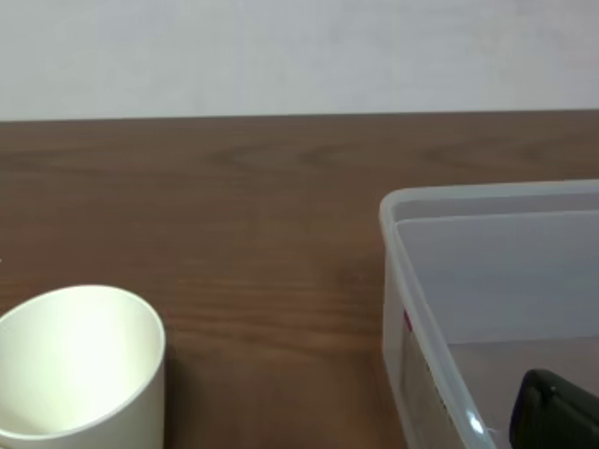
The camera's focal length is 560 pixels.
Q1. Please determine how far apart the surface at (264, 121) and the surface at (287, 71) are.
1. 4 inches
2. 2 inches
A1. 2

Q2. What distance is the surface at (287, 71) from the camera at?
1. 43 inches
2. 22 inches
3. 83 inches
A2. 2

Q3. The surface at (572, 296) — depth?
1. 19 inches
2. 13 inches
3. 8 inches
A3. 2

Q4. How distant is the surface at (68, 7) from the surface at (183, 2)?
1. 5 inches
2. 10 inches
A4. 1

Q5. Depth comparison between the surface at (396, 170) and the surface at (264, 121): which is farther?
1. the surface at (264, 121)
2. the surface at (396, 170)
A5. 1

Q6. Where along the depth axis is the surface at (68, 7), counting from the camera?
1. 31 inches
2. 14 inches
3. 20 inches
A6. 3

